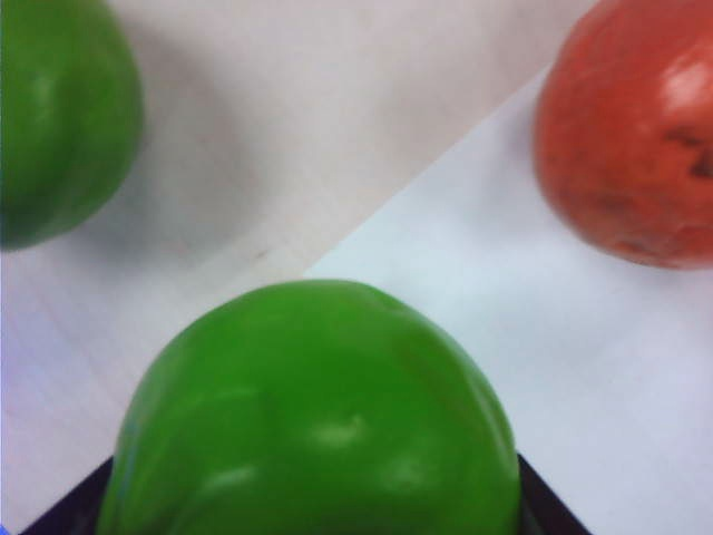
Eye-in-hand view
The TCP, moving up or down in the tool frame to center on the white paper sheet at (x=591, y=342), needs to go 3.9 cm down.
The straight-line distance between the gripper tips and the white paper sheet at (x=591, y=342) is 12.8 cm.
